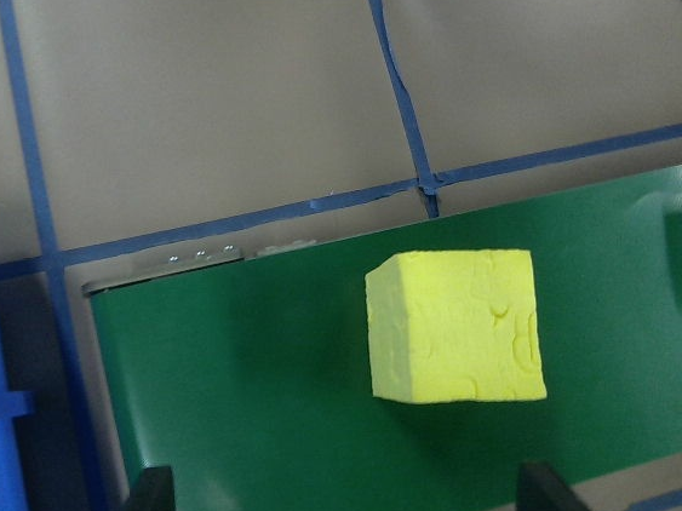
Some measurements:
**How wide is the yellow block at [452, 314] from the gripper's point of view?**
7.7 cm

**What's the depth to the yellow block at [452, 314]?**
22.2 cm

